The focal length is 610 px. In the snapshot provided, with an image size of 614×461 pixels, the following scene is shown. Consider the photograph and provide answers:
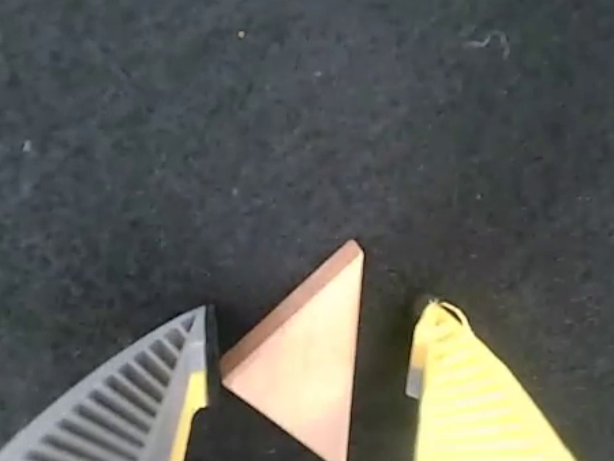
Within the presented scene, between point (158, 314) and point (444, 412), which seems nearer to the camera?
point (444, 412)

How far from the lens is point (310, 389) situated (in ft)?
0.44

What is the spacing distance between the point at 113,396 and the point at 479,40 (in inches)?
3.71

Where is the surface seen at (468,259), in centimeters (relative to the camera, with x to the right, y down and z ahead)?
(3.5, 0.6, 13.7)

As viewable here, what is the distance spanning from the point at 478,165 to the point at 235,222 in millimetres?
52

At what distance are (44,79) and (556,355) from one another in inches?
4.95

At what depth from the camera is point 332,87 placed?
0.12 metres

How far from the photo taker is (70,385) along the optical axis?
0.12 m

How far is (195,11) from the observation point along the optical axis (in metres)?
0.11

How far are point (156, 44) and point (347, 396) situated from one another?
8.4cm

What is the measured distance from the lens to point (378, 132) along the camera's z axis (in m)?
0.12

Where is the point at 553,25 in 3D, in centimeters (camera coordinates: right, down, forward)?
(4.8, -4.0, 12.6)

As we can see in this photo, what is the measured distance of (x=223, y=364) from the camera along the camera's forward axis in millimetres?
130

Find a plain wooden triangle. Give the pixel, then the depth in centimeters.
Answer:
[299,362], 13.1 centimeters

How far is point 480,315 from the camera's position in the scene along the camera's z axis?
142 millimetres

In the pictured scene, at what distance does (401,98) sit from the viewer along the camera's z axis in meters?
0.12

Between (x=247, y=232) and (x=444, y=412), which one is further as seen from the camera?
(x=247, y=232)
